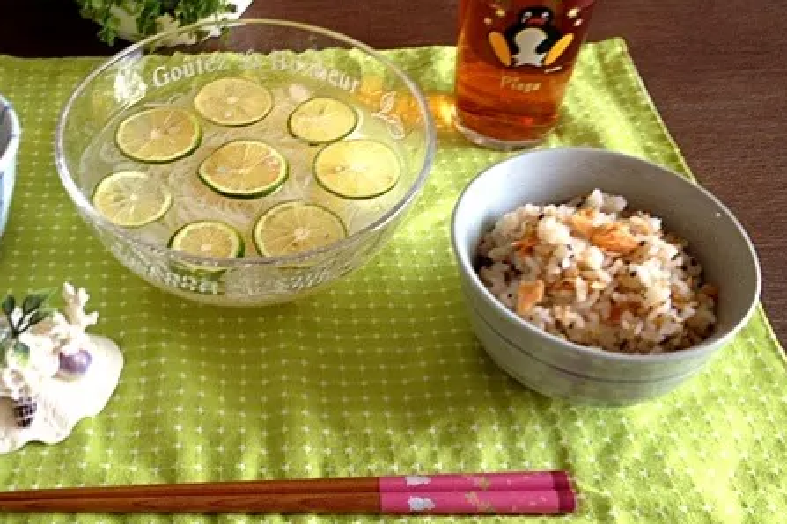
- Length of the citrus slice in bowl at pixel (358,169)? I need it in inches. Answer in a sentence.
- The maximum extent of the citrus slice in bowl at pixel (358,169) is roughly 1.5in.
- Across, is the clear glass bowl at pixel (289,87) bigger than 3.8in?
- Yes.
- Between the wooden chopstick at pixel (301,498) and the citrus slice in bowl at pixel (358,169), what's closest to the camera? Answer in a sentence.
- Looking at the wooden chopstick at pixel (301,498) and the citrus slice in bowl at pixel (358,169), what sits nearer the lens is the wooden chopstick.
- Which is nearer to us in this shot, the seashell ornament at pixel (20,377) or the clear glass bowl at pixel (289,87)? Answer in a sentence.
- Of the clear glass bowl at pixel (289,87) and the seashell ornament at pixel (20,377), the one nearer the lens is the seashell ornament.
